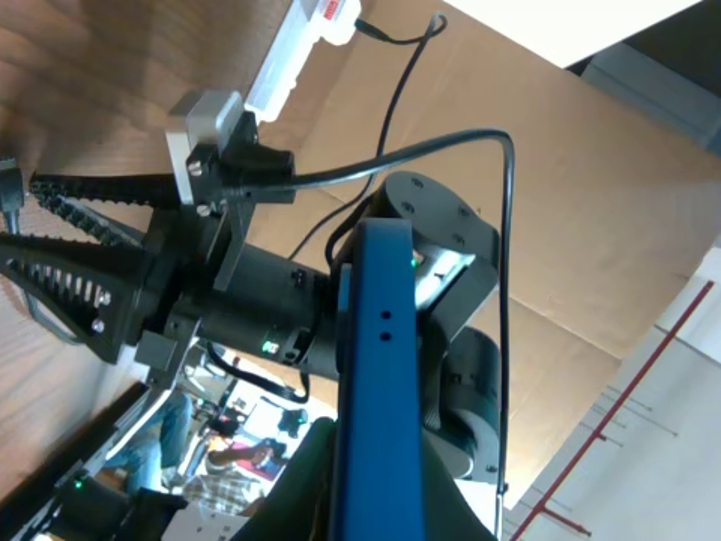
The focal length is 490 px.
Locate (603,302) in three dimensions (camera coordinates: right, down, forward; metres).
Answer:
(0.475, 0.063, 0.957)

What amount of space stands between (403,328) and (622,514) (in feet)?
13.57

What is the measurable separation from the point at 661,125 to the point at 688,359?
112.77 inches

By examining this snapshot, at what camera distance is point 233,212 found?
218mm

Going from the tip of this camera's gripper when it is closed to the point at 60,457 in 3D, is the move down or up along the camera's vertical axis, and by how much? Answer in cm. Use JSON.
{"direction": "down", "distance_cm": 17.4}

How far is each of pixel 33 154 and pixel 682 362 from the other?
371.3 cm

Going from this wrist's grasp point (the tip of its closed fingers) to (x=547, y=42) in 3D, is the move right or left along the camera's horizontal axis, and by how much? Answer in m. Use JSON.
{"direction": "right", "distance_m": 0.309}

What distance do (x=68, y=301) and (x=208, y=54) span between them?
0.727 feet

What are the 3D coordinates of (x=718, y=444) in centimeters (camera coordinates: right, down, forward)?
(228.7, 110.9, 310.3)

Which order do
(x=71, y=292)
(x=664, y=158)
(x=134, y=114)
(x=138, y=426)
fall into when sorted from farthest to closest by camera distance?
(x=664, y=158) → (x=138, y=426) → (x=134, y=114) → (x=71, y=292)

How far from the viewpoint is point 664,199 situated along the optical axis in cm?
89.7

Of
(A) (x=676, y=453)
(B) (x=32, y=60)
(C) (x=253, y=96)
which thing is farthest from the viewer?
(A) (x=676, y=453)

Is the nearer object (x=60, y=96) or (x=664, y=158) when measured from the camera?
(x=60, y=96)

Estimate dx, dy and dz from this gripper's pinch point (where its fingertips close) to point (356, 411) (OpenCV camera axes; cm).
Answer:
(0.1, -1.3, -2.3)

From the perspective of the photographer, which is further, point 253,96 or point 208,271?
point 253,96

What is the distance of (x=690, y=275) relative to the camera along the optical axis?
92.6 cm

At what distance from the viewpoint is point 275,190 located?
21.6cm

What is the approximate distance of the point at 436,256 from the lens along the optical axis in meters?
0.23

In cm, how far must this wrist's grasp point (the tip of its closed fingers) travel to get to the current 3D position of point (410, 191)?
17.2

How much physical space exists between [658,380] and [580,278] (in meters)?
2.79

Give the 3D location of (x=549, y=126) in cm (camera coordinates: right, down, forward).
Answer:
(34.4, -26.2, 89.3)

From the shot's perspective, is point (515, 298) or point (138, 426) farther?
point (515, 298)

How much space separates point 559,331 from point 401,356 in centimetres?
98.6

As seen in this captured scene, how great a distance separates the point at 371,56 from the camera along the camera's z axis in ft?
2.98

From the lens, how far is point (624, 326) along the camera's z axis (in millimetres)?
963

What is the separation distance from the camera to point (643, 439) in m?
3.27

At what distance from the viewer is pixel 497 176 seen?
36.52 inches
